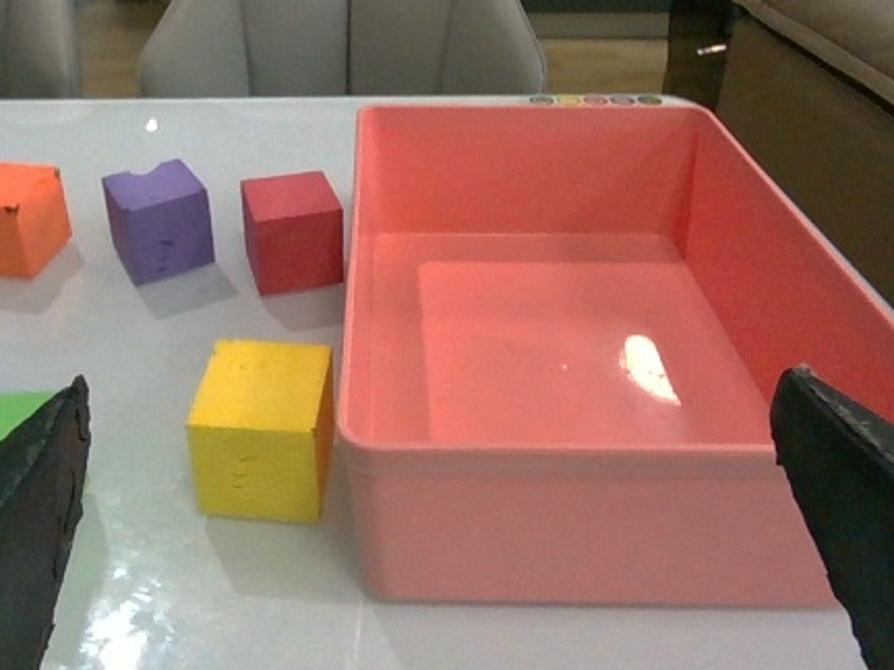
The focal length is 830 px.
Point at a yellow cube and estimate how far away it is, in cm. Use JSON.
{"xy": [263, 429], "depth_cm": 37.1}
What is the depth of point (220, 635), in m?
0.356
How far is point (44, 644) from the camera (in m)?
0.088
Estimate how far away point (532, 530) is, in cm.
33.3
